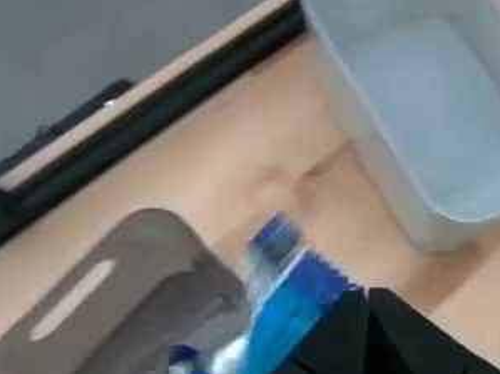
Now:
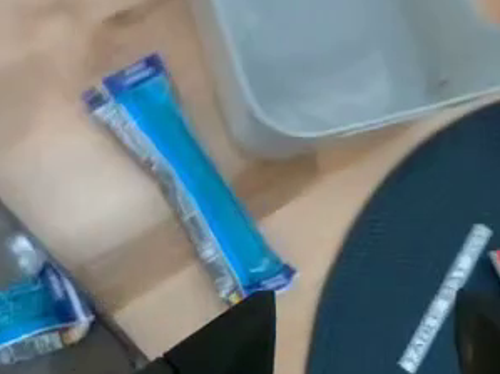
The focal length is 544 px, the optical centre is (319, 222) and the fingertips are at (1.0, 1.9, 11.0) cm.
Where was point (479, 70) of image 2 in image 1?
out of view
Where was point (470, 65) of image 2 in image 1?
out of view
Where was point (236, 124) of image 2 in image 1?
[414, 228]
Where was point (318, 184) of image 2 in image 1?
[481, 267]
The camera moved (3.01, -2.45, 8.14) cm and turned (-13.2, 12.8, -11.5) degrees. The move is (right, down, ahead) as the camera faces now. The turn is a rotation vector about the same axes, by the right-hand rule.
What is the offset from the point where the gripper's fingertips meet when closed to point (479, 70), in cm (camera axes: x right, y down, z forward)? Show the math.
Match in image 1: out of view, so can't triangulate
Depth: about 28.0 cm
Right of the camera = (x - centre x) * depth / focal length = (479 - 319) * 28.0 / 544 = 8.2 cm
Down from the camera = (y - centre y) * depth / focal length = (70 - 222) * 28.0 / 544 = -7.8 cm
From the fingertips = (right, down, depth) - fingertips = (8.2, -7.8, 28.0) - (1.0, 1.9, 11.0) = (7.2, -9.7, 17.0) cm
If I closed now, would that point be between the fingertips? no
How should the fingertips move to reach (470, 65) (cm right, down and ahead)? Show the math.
Match in image 1: out of view, so can't triangulate
Depth: about 28.8 cm
Right of the camera = (x - centre x) * depth / focal length = (470 - 319) * 28.8 / 544 = 8.0 cm
Down from the camera = (y - centre y) * depth / focal length = (65 - 222) * 28.8 / 544 = -8.3 cm
From the fingertips = (right, down, depth) - fingertips = (8.0, -8.3, 28.8) - (1.0, 1.9, 11.0) = (7.0, -10.2, 17.8) cm
If I closed now, would that point be between the fingertips? no
